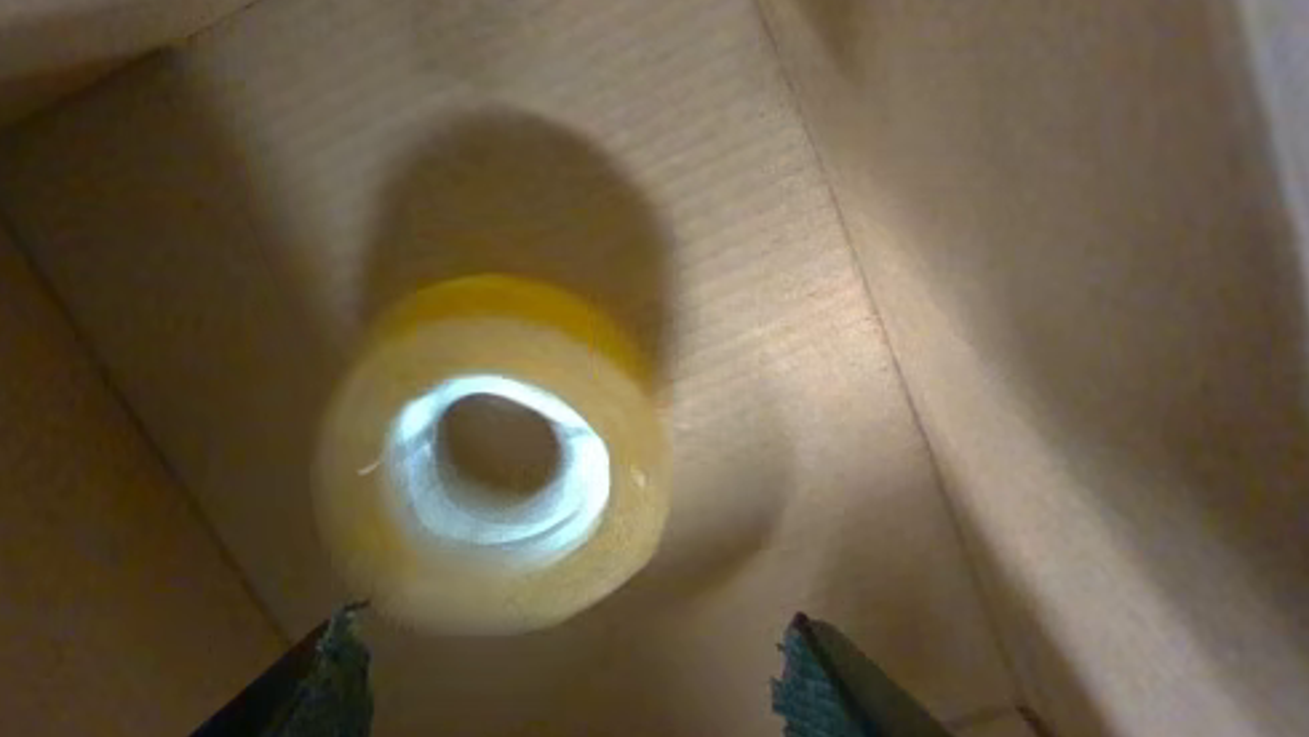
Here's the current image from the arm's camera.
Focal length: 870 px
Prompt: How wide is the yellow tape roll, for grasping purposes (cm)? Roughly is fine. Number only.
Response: 6

